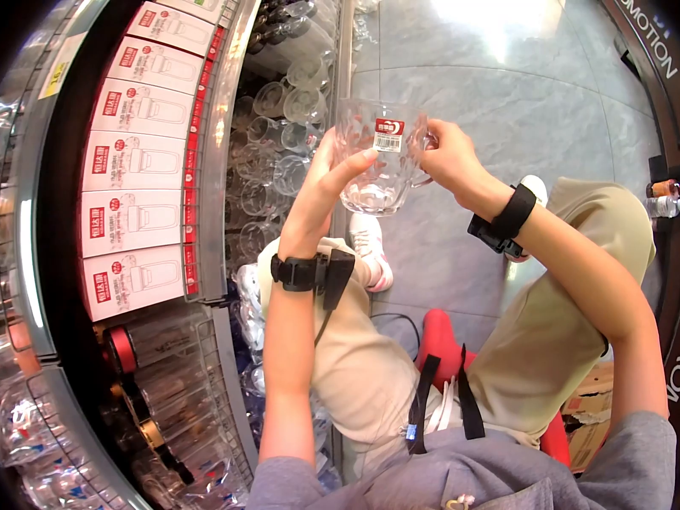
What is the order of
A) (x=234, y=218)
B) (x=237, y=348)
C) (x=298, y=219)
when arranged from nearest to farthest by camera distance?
(x=298, y=219) < (x=237, y=348) < (x=234, y=218)

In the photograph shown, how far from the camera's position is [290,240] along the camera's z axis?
0.847ft

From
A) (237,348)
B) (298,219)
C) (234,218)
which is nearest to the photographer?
(298,219)

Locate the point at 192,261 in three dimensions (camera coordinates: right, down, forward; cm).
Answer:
(-24.4, 0.7, 38.3)

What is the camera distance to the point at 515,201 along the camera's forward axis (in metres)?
0.188

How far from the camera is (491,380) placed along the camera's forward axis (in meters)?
0.316

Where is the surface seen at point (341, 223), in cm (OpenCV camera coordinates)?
(0.4, -9.0, 73.2)

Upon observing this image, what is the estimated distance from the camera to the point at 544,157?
58.9cm

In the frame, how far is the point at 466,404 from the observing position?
0.343 meters

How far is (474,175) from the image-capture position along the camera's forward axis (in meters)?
0.207

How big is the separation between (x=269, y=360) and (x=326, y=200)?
0.210 meters

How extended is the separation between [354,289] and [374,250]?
0.375 m

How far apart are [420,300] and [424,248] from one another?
0.552 ft

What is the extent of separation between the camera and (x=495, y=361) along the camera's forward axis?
13.08 inches

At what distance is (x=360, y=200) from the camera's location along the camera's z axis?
29.0cm

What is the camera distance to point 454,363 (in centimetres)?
50.5

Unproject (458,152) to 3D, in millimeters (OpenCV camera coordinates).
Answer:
(111, -100, 218)

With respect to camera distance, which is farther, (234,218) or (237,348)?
(234,218)

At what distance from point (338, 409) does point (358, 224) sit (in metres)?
0.573

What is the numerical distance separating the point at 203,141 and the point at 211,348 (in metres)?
0.364

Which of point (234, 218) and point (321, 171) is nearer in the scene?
point (321, 171)

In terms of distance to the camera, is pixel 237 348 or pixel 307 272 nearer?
pixel 307 272

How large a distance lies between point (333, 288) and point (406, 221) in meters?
0.570
